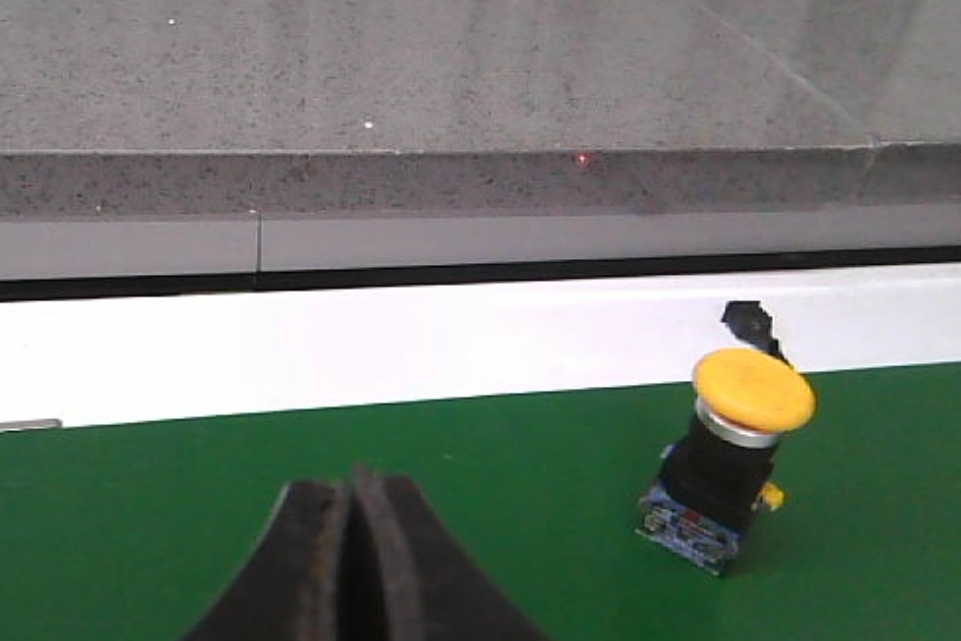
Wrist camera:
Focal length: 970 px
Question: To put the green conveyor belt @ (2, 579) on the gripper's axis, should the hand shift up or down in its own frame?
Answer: down

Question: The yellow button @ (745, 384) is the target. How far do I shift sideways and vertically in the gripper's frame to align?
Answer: 0.140 m to the right; 0.063 m down

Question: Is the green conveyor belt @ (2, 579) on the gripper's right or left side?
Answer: left

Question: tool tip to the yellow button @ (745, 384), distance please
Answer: 0.255 m

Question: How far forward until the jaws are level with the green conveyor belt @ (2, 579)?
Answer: 0.182 m

